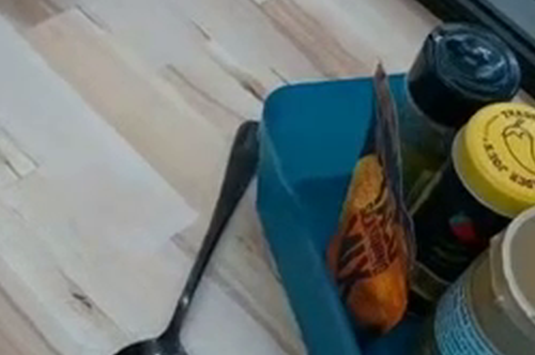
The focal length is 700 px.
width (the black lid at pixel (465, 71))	4.2 cm.
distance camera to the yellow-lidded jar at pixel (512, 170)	26.2 cm.
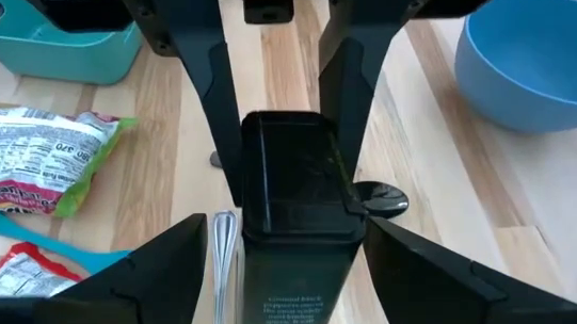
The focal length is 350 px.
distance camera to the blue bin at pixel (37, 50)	32.9 cm.
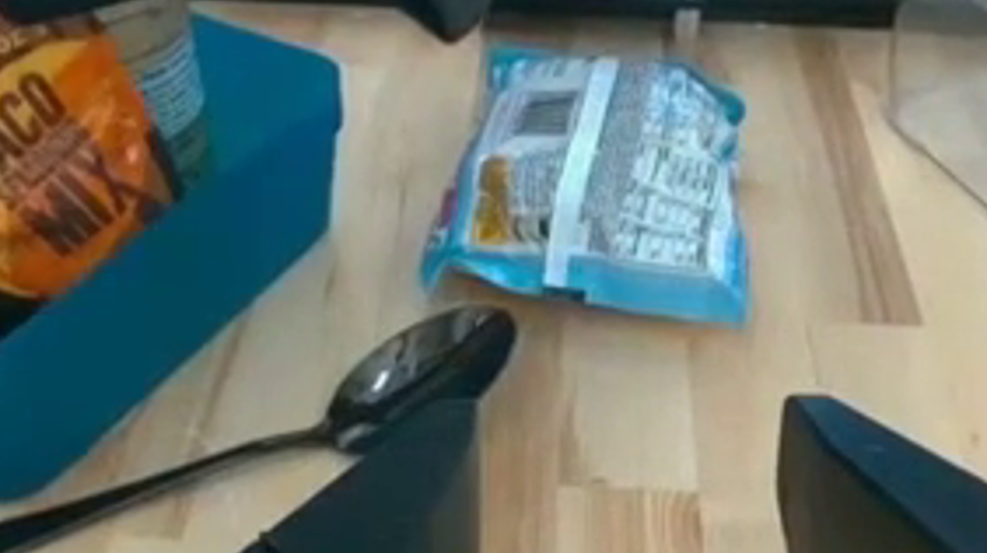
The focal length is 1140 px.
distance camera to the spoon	35.9 cm.
